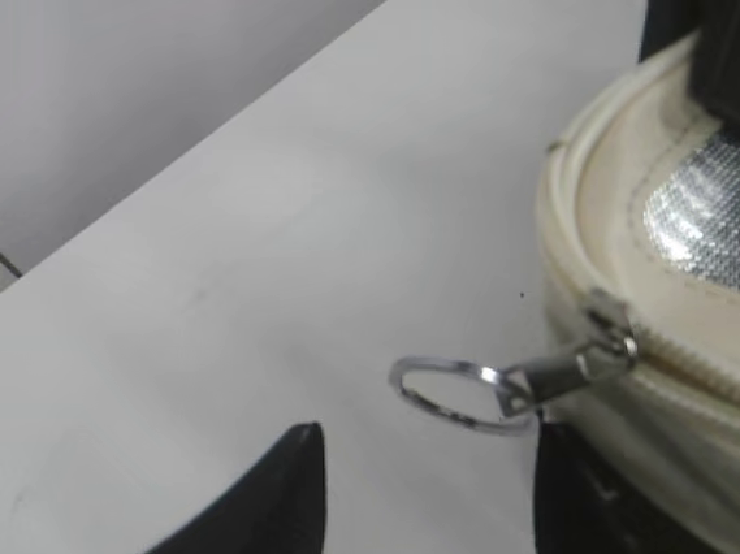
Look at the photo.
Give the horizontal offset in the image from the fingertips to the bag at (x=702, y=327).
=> Maybe 40 mm right.
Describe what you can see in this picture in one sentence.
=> Two dark gripper fingers are over a plain pale surface, near a cream-coloured zipped bag or case with a metal ring on its zipper pull.
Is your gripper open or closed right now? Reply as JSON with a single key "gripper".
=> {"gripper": "open"}
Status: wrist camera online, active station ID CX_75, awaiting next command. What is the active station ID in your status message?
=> CX_75
